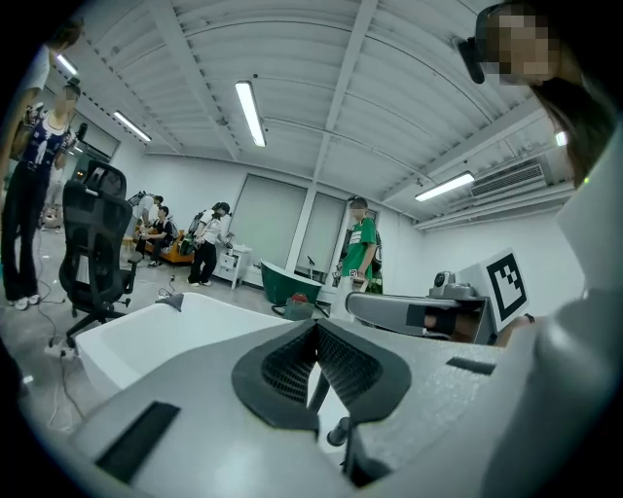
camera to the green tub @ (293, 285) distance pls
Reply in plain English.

About 8.5 feet.

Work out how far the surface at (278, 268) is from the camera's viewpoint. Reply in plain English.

Close to 9.8 feet.

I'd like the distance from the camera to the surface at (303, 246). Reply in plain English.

Estimated at 11.6 feet.

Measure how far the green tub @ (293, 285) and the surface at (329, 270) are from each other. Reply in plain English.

Looks like 4.1 feet.

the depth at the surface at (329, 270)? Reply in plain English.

The surface at (329, 270) sits about 11.7 feet away.

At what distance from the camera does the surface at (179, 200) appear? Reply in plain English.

Roughly 9.8 feet from the viewpoint.

